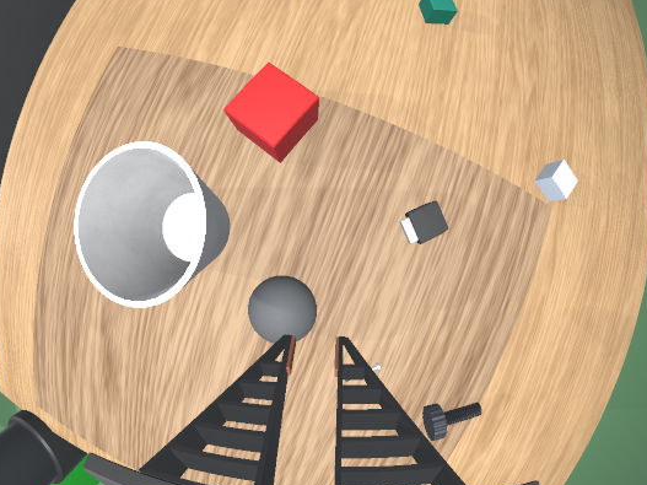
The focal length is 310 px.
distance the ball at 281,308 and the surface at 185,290 ~8.3 centimetres.
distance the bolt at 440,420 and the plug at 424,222 ~14.1 centimetres.
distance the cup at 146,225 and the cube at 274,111 ~10.7 centimetres.
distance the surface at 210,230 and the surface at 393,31 ~20.3 centimetres.
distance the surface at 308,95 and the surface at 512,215 ~17.3 centimetres.
